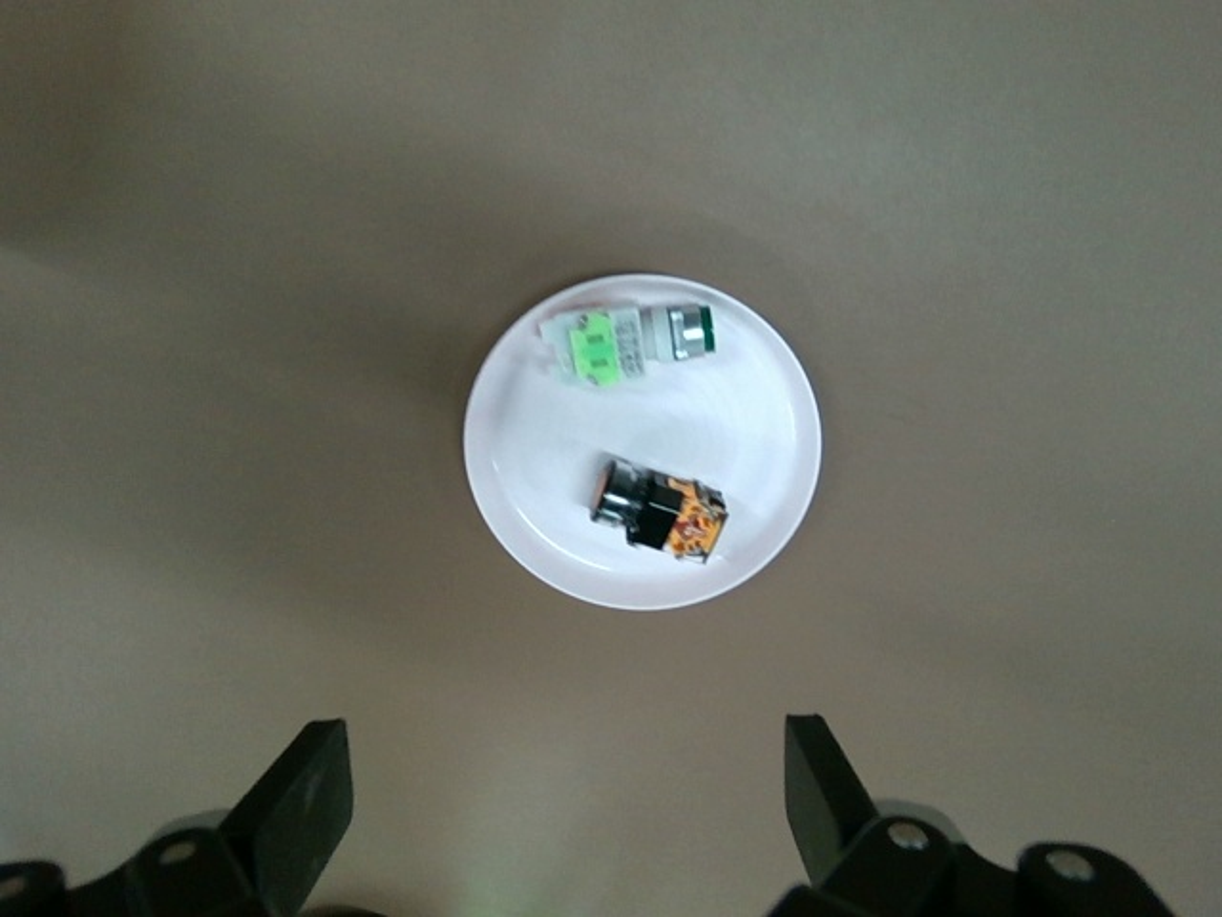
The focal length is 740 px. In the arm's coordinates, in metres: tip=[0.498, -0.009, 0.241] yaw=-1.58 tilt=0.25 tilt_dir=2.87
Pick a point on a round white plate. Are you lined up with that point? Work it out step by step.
Round white plate: at (728, 419)
Where the gripper would land: (619, 414)
Gap right in the picture: about 0.057 m
Gap up in the picture: about -0.001 m
Picture right, in the arm's axes = (cos(yaw), sin(yaw)) = (cos(-1.58), sin(-1.58)) = (-0.009, -1.000)
Picture up, in the arm's axes = (-sin(yaw), cos(yaw)) = (1.000, -0.009)
Move = gap right * picture right + gap up * picture up = 0.057 * (-0.009, -1.000) + (-0.001) * (1.000, -0.009) = (-0.002, -0.057) m
Goal = tip + move = (0.498, -0.009) + (-0.002, -0.057) = (0.496, -0.066) m
Distance to move = sqrt((-0.002)^2 + (-0.057)^2) = 0.057 m
Lined up (within 0.02 m)? 0.057 >= 0.02, so no
